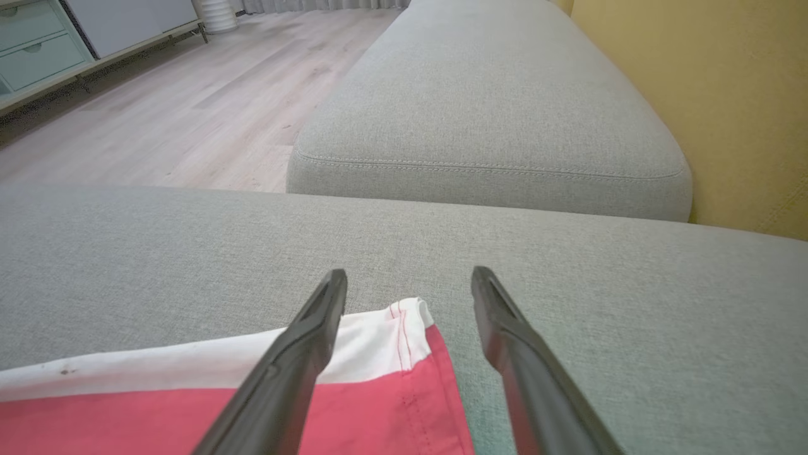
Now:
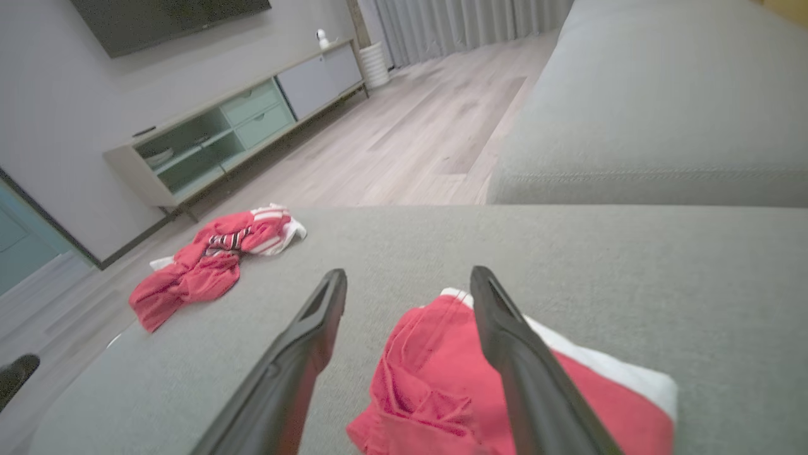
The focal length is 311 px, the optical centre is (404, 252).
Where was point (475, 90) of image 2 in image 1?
[329, 55]
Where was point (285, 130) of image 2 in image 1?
[76, 70]
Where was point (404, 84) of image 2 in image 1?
[254, 34]
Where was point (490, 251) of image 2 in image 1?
[197, 263]
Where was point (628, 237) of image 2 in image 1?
[362, 246]
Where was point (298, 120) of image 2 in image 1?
[98, 58]
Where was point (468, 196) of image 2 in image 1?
hidden
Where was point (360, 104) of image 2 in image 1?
[195, 49]
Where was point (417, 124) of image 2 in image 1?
[260, 83]
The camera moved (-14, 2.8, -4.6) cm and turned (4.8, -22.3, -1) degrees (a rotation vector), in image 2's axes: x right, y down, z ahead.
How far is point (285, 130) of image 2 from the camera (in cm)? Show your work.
Match in image 1: (76, 70)
Lens distortion: too large to triangulate
Estimated depth: about 221.0 cm
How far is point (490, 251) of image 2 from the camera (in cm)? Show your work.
Match in image 1: (197, 263)
Lens distortion: small
Without the rotation = (197, 263) rotated by (-4.8, 22.3, 1) degrees = (341, 284)
Parallax in x = 341 - 490 = -149 px
Pixels from centre = 341 - 404 = -63 px
Depth = (focal length * move right - pixels from centre * move ahead) / parallax = (311 * (-14) - (-63) * (-4.6)) / (-149) = (-4354 - 289.8) / (-149) = -4643.8 / (-149) = 31.2 cm
